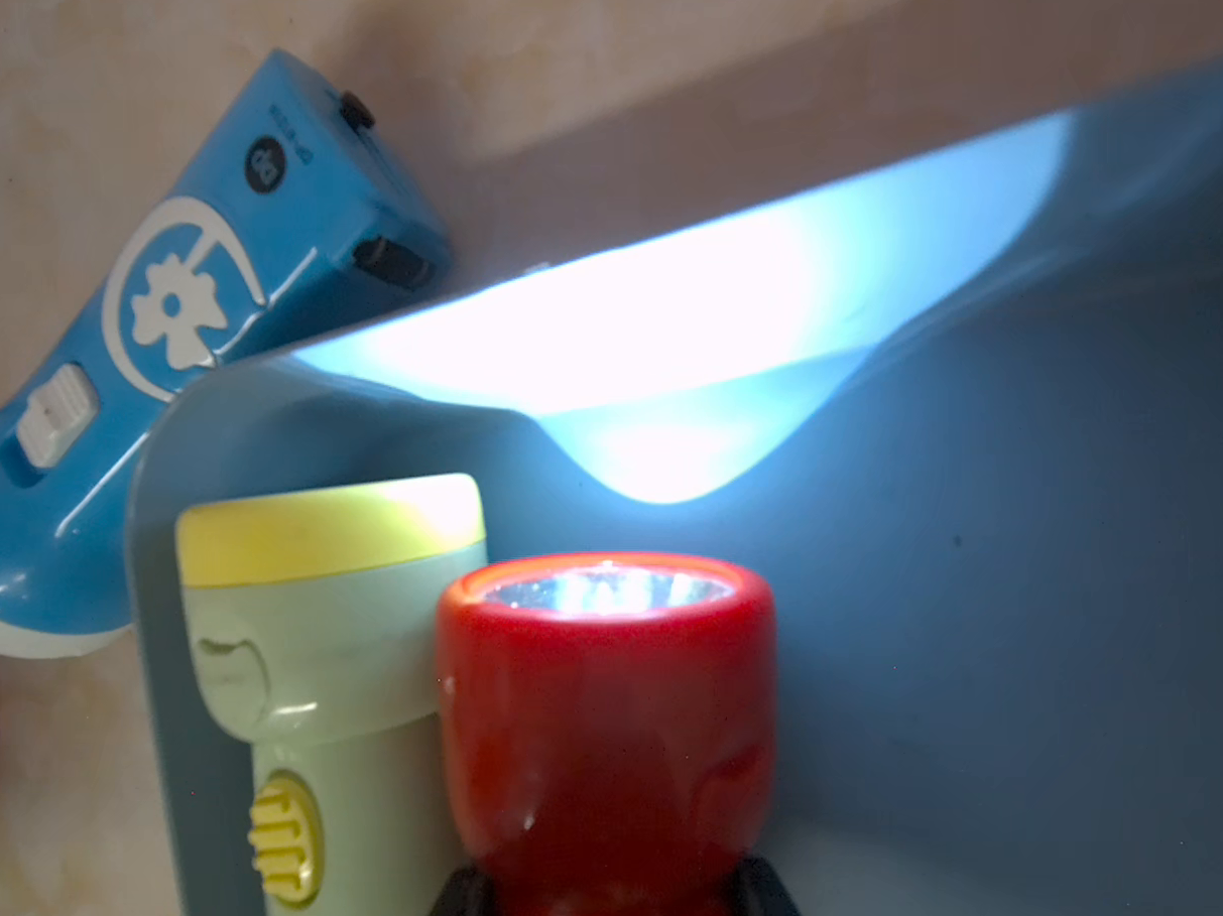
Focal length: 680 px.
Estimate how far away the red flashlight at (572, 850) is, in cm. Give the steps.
Real size ≈ 3.4 cm
Edges: (471, 853), (748, 846)
Size in the image = √((748 - 471)² + (853 - 846)²) = 277 px
Distance = focal length · real size / size in the image = 680 · 3.4 / 277 = 8.3 cm
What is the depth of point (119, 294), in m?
0.12
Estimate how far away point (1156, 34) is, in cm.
8.8
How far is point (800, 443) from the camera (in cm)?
10.9
